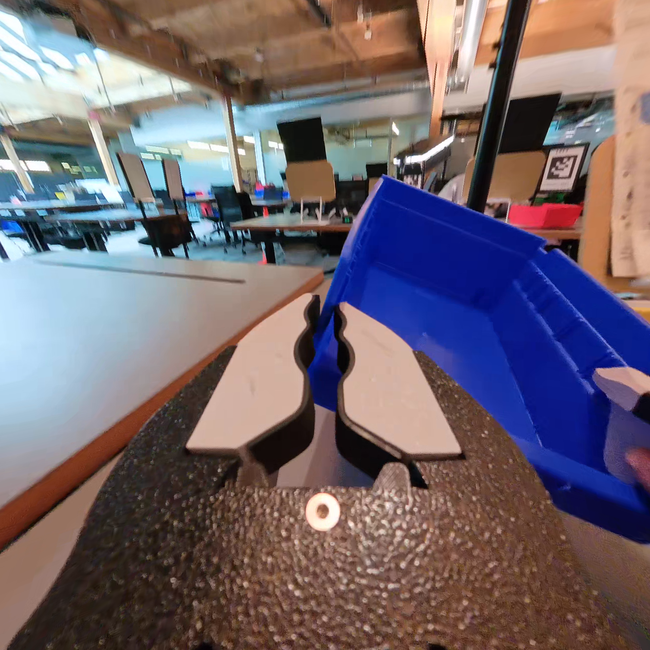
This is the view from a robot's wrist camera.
Seen from the camera, pixel column 540, row 321 lies at a depth of 27 cm.
Seen from the camera, pixel column 22, row 196 lies at a depth of 439 cm.
Seen from the camera, pixel column 575, row 49 lies at a depth of 491 cm.
Seen from the camera, pixel column 236, row 12 lies at a depth of 431 cm.
Seen from the camera, pixel column 436, row 345 lies at a depth of 27 cm.
Seen from the camera, pixel column 485, row 309 lies at a depth of 36 cm.
The distance of pixel column 575, row 49 from pixel column 236, row 12 is about 593 cm.
